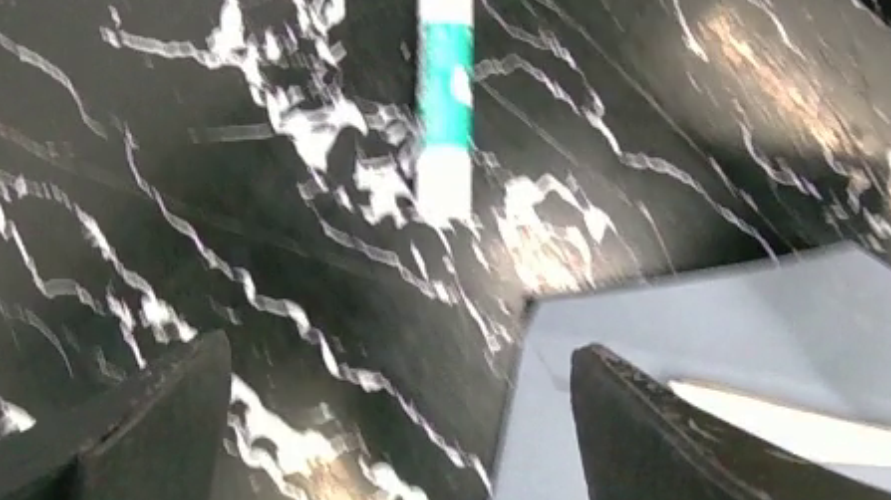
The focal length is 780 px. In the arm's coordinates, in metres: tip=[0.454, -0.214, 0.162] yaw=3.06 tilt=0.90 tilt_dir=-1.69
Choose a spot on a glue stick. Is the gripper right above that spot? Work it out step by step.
Glue stick: at (443, 2)
Spot straight below the gripper: (390, 318)
Offset right in the image ≈ 0.018 m
Offset up in the image ≈ 0.114 m
Image right, in the arm's axes = (cos(yaw), sin(yaw)) = (cos(3.06), sin(3.06)) = (-0.997, 0.082)
Image up, in the arm's axes = (-sin(yaw), cos(yaw)) = (-0.082, -0.997)
Move = offset right * image right + offset up * image up = 0.018 * (-0.997, 0.082) + 0.114 * (-0.082, -0.997) = (-0.027, -0.112) m
Goal = tip + move = (0.454, -0.214) + (-0.027, -0.112) = (0.427, -0.326) m
Length of the move = sqrt((-0.027)^2 + (-0.112)^2) = 0.115 m
Lined up (within 0.02 m)? 0.115 >= 0.02, so no
